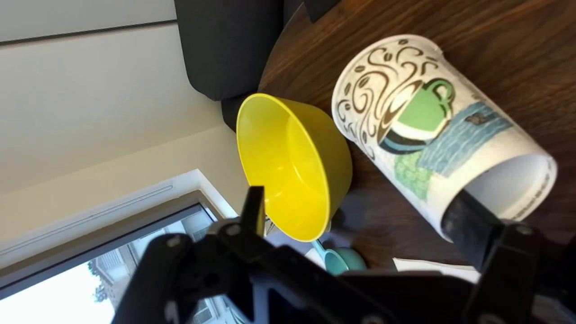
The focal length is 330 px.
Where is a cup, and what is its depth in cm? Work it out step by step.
Pixel: (441, 140)
Opposite edges: (394, 185), (482, 93)
Span in pixels = √((482 - 394)² + (185 - 93)²) = 127 px
Real span ≈ 6.4 cm
Depth = focal length × real span / span in pixels = 330 × 6.4 / 127 = 16.6 cm
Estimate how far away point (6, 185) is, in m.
1.328
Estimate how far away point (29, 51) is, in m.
1.142
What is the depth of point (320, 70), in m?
0.360
